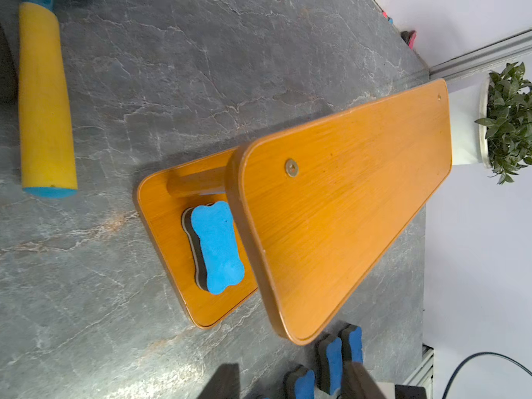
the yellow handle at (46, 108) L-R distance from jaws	Left: 13.8cm
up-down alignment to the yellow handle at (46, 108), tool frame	Up: 7.8cm
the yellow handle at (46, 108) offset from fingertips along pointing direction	10.0cm
